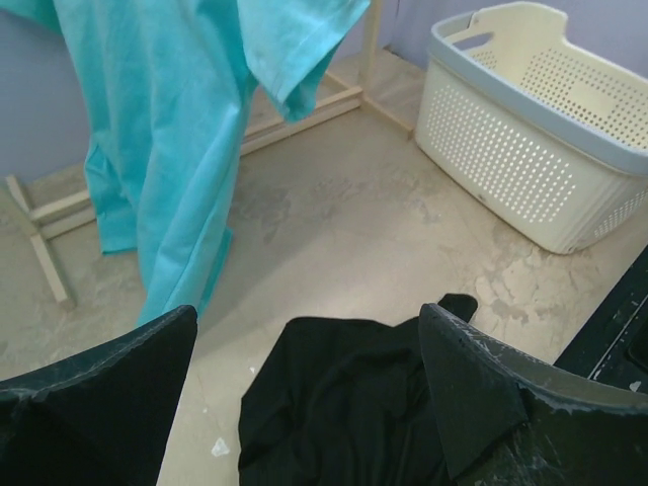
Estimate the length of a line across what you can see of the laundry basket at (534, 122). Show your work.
True size ≈ 30.2 cm
Edges: (473, 193), (588, 52)
Size in pixels = √((588 − 473)² + (193 − 52)²) = 182 px
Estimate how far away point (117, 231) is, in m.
0.55
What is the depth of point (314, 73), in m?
0.31
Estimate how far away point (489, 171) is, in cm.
57.6
